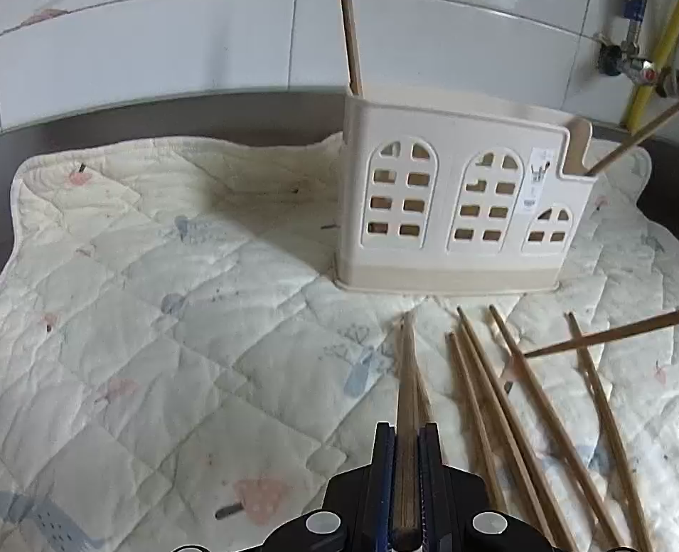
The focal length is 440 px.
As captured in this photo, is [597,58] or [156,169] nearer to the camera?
[156,169]

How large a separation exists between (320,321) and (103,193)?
0.274 metres

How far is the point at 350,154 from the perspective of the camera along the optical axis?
0.276m

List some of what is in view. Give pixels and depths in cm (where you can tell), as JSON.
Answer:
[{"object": "cream utensil holder", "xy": [456, 208], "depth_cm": 29.0}, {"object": "chopstick", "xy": [406, 378]}, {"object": "quilted mat", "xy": [121, 328], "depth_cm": 28.1}]

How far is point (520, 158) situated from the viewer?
269mm

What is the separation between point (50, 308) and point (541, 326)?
0.384 metres

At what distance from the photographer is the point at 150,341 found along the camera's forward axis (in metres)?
0.272

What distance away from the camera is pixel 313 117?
416 millimetres

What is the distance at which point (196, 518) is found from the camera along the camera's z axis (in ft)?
0.582

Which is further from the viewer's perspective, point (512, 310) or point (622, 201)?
point (622, 201)

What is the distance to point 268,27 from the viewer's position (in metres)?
0.378

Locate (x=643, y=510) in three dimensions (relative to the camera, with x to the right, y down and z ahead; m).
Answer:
(0.166, 0.129, 0.174)

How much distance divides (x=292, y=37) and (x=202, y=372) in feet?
1.061

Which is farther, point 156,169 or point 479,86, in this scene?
point 479,86

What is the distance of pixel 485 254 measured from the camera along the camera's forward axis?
0.314 meters

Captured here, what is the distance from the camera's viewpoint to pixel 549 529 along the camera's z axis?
6.73 inches

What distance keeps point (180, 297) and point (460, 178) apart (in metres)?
0.214

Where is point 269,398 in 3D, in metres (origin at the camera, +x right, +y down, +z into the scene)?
(-0.041, 0.068, 0.240)
